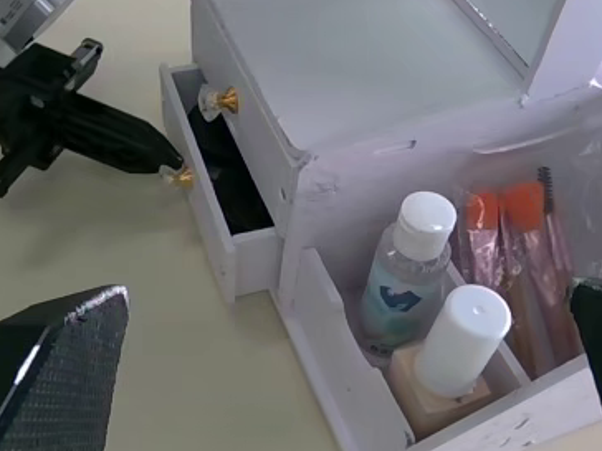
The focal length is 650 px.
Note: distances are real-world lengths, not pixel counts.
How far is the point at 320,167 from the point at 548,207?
137mm

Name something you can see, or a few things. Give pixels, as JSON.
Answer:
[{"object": "bottles", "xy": [432, 296]}]

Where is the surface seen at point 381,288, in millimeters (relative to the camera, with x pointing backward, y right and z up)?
(-312, 38, -30)

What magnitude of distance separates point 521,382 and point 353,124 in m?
0.139

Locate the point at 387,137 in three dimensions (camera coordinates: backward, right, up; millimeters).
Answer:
(-301, 40, 40)

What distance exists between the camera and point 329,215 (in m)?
0.318

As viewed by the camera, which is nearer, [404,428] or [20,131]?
[404,428]

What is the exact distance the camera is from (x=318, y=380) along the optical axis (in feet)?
1.080

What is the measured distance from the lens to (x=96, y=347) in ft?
0.286

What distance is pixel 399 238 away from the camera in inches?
11.51

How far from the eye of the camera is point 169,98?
408 mm

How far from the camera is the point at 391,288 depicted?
307mm

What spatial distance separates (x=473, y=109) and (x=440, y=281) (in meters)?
0.084

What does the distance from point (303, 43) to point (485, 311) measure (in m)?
0.165

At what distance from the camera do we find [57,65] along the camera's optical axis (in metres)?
0.370

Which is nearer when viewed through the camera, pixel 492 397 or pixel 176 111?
pixel 492 397

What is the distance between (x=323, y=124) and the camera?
29.4 centimetres
